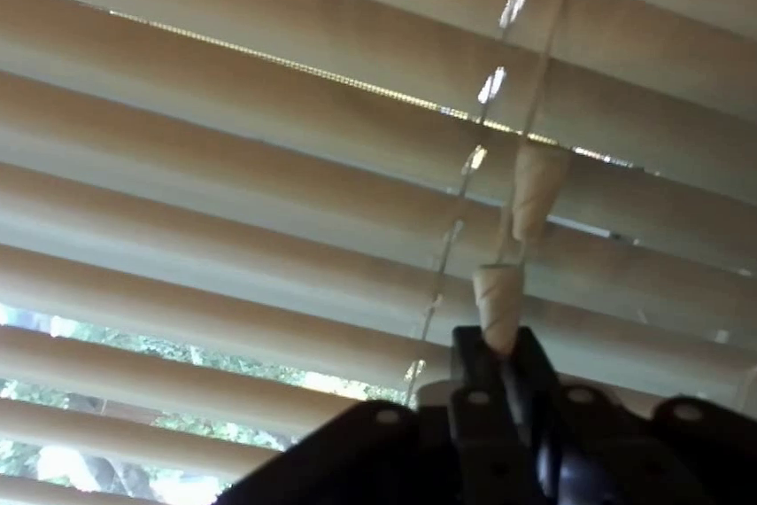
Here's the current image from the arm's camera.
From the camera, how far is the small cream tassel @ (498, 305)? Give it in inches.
It's 6.3 inches away.
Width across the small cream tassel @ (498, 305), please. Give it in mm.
It measures about 11 millimetres.
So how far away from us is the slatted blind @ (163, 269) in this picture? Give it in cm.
The depth is 17.4 centimetres.
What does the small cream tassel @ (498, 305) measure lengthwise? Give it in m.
I'd guess 0.023 metres.
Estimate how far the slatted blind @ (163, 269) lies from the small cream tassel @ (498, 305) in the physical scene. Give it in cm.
roughly 8.8 centimetres
